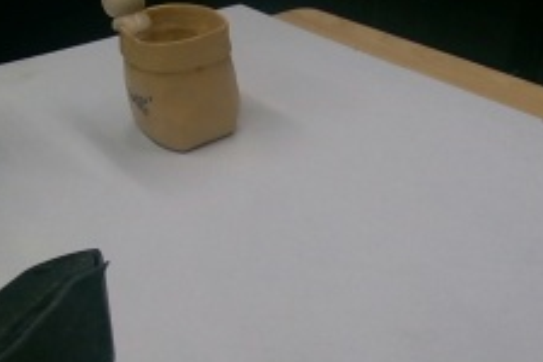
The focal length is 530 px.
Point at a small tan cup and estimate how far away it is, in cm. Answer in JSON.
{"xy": [182, 76], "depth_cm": 33.2}
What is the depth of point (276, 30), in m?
0.563
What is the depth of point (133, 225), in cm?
30.3
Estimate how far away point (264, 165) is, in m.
0.353
